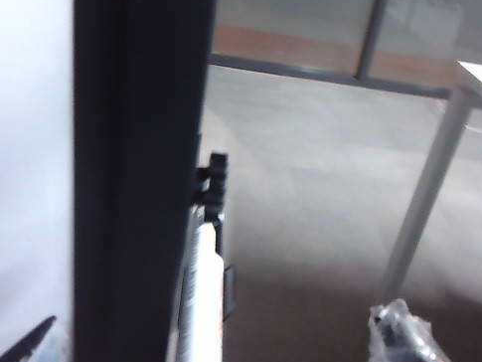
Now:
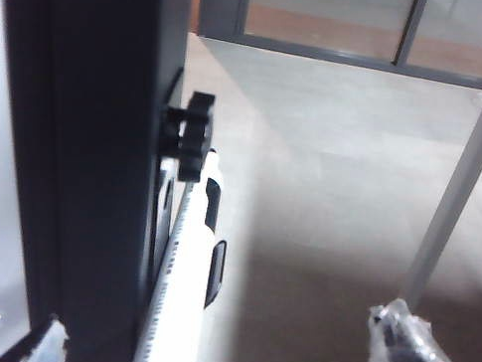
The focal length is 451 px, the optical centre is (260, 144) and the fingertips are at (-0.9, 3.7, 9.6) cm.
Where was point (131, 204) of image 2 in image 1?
[171, 248]
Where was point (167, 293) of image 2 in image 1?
[192, 315]
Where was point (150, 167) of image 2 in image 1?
[186, 218]
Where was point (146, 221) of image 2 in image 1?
[182, 259]
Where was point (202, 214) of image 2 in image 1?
[212, 245]
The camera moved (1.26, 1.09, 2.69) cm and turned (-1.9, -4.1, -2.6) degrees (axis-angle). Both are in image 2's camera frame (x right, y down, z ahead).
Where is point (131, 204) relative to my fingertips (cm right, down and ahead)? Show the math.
Match in image 1: (171, 248)
Lens distortion: small
Without the rotation = (171, 248) rotated by (1.9, 4.1, 2.6) degrees = (200, 228)
Parallax in x = 200 - 131 = 69 px
Pixels from centre = 200 - 260 = -60 px
Depth = (focal length · move right - pixels from centre · move ahead) / parallax = (451 · 1.26 - (-60) · 2.69) / 69 = (568.26 - (-161.4)) / 69 = 729.66 / 69 = 10.6 cm
Right of the camera = (x - centre x) · depth / focal length = (131 - 260) · 10.6 / 451 = -3.0 cm
Down from the camera = (y - centre y) · depth / focal length = (204 - 144) · 10.6 / 451 = 1.4 cm
From the fingertips = (right, down, depth) - fingertips = (-3.0, 1.4, 10.6) - (-0.9, 3.7, 9.6) = (-2.1, -2.3, 1.0) cm
Is that point where the fingertips would close? no
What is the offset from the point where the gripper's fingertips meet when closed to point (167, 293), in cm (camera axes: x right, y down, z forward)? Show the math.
Match in image 1: (192, 315)
Lens distortion: small
Without the rotation = (192, 315) rotated by (1.9, 4.1, 2.6) degrees = (218, 294)
Parallax in x = 218 - 167 = 51 px
Pixels from centre = 218 - 260 = -42 px
Depth = (focal length · move right - pixels from centre · move ahead) / parallax = (451 · 1.26 - (-42) · 2.69) / 51 = (568.26 - (-112.98)) / 51 = 681.24 / 51 = 13.4 cm
Right of the camera = (x - centre x) · depth / focal length = (167 - 260) · 13.4 / 451 = -2.8 cm
Down from the camera = (y - centre y) · depth / focal length = (293 - 144) · 13.4 / 451 = 4.4 cm
From the fingertips = (right, down, depth) - fingertips = (-2.8, 4.4, 13.4) - (-0.9, 3.7, 9.6) = (-1.9, 0.7, 3.8) cm
Is that point where the fingertips would close? no
